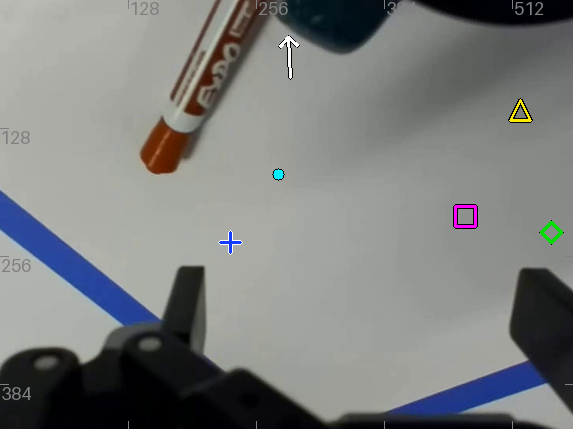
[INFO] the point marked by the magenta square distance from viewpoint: 281 millimetres
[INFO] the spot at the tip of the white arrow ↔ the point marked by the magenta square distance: 121 millimetres
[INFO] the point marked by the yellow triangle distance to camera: 246 millimetres
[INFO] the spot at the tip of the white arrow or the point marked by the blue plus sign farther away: the point marked by the blue plus sign
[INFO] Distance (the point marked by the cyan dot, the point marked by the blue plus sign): 52 millimetres
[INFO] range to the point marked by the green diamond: 283 millimetres
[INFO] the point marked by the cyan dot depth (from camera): 275 millimetres
